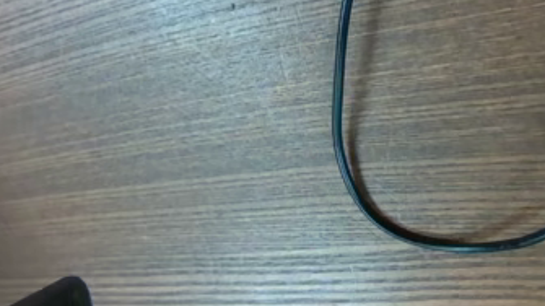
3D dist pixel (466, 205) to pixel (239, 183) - 9 cm
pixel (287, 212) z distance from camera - 22 cm
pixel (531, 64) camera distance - 15 cm
